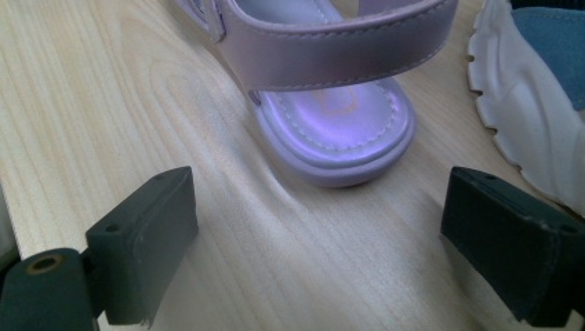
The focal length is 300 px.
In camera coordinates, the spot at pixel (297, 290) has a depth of 92 millimetres.
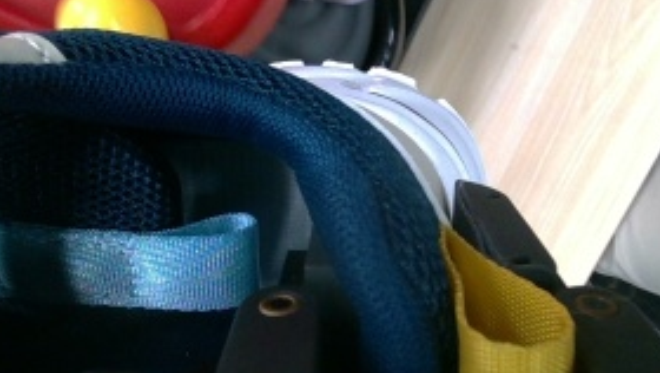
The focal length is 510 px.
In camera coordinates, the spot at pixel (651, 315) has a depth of 570 millimetres.
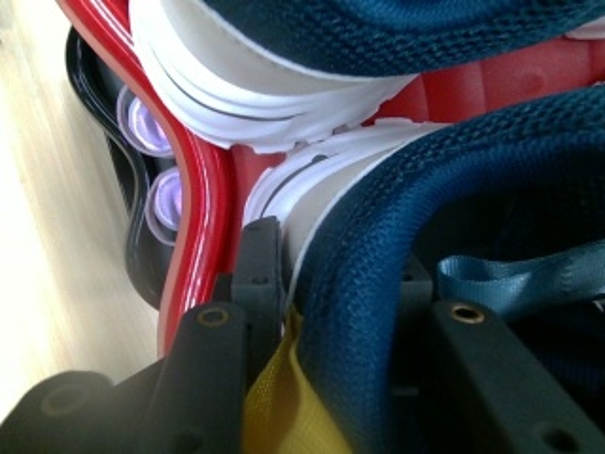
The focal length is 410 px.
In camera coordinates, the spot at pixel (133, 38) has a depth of 125 millimetres.
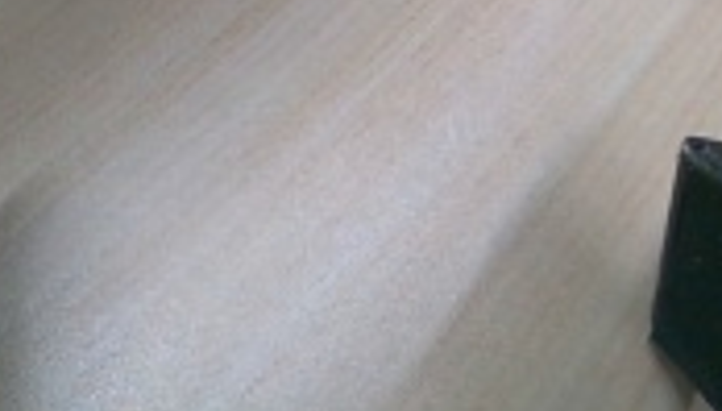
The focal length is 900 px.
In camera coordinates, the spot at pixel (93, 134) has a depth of 109 millimetres.
